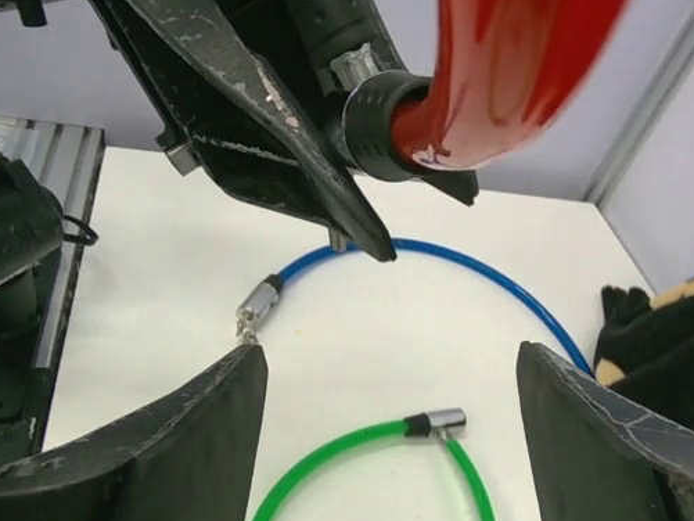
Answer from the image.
**How far away from the viewer does pixel (x=46, y=408) sit? Use millimetres.**
479

**Tell me how far it is between pixel (x=46, y=269) and pixel (x=316, y=259). Use millimetres.**
261

**From where this photo was taken, how far away is pixel (x=123, y=480)? Use millimetres.**
71

**Find the depth of pixel (x=251, y=301). Use millimetres.**
583

**How far would I have to move to get from pixel (x=355, y=359) to pixel (x=251, y=301) in a straight line? Use millimetres.**
114

